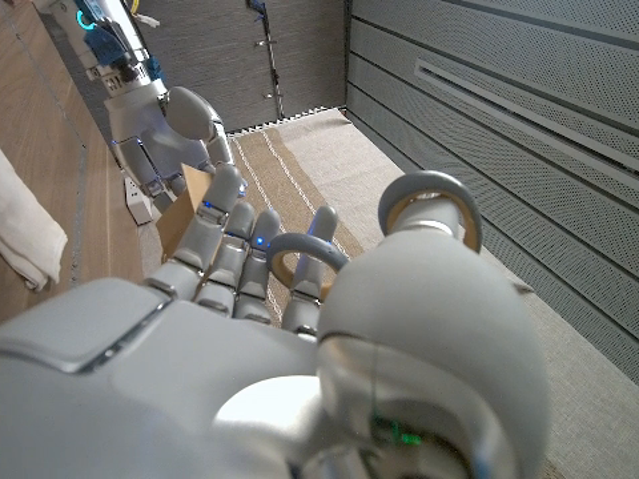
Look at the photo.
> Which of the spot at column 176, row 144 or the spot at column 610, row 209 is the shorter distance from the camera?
The spot at column 176, row 144
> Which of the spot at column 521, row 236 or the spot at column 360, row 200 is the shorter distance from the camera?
The spot at column 360, row 200
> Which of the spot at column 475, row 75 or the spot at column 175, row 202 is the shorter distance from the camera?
The spot at column 175, row 202
